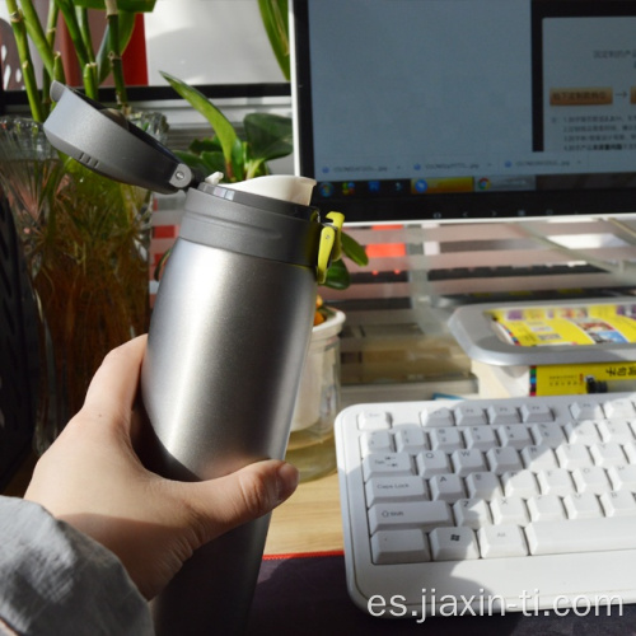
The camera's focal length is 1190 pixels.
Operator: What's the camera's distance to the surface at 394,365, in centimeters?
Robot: 87.2 cm or so.
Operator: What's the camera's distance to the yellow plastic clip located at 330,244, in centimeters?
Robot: 48.8 cm or so.
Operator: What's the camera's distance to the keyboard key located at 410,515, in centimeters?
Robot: 57.5 cm or so.
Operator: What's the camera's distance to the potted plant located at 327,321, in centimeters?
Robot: 74.3 cm or so.
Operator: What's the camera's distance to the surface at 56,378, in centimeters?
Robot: 71.6 cm or so.
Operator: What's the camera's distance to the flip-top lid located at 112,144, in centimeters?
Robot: 47.6 cm or so.
